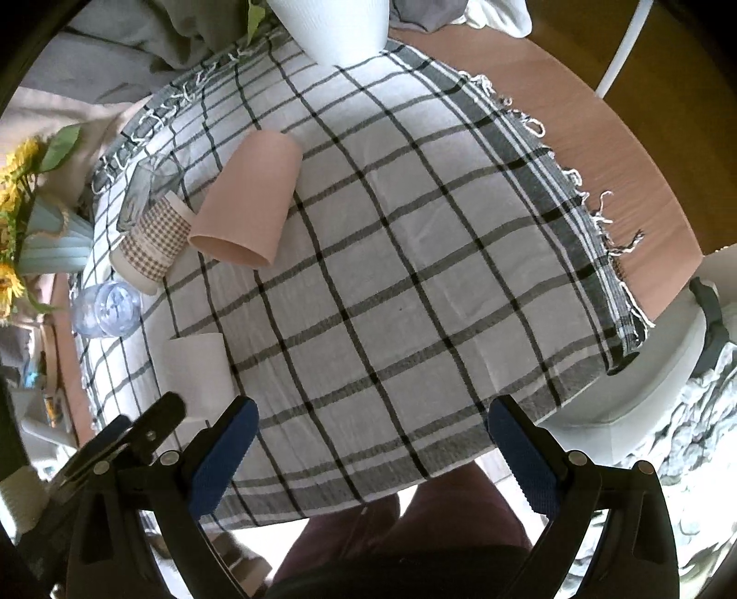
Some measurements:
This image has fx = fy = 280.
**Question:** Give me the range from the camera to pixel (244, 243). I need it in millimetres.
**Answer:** About 175 mm from the camera.

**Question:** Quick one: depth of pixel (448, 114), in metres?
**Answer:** Its depth is about 0.221 m.

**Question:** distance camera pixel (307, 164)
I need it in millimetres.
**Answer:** 240 mm, roughly.

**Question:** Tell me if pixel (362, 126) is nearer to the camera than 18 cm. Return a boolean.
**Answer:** False

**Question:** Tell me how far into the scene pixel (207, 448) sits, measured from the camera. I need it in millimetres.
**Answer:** Pixel (207, 448) sits about 69 mm away.

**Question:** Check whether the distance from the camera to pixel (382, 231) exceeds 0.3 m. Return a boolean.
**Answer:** False

